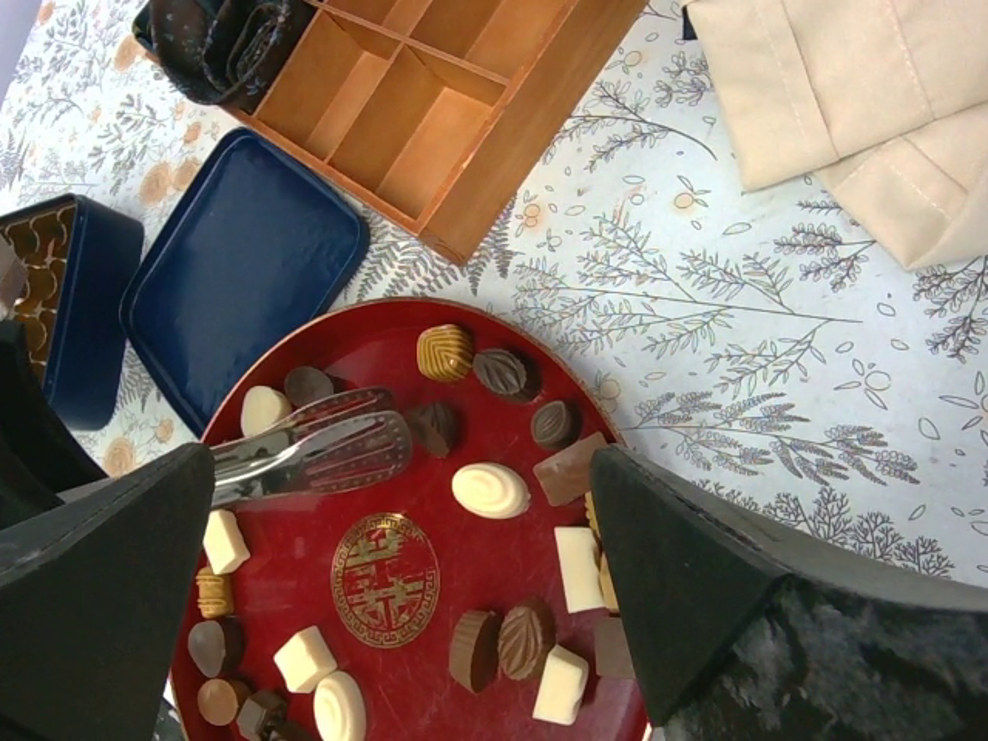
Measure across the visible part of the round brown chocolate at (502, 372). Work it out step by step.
True size ~ 3.5 cm
Edges: (474, 358), (537, 390)
Size in the image = sqrt((537 - 474)**2 + (390 - 358)**2) = 71 px
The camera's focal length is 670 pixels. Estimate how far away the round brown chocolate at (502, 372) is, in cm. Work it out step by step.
Distance = focal length * true size / size in the image = 670 * 3.5 / 71 = 33.0 cm
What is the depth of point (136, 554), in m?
0.108
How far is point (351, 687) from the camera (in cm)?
34.9
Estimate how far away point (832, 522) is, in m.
0.258
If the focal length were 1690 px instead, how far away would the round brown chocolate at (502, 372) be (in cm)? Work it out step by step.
Distance = focal length * true size / size in the image = 1690 * 3.5 / 71 = 83.3 cm
